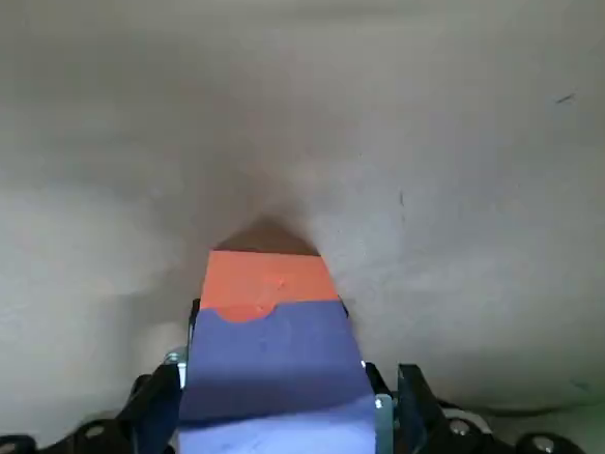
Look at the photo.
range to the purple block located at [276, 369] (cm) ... 13.4
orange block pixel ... [271, 281]
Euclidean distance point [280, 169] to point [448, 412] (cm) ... 14.0
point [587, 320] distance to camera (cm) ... 26.5
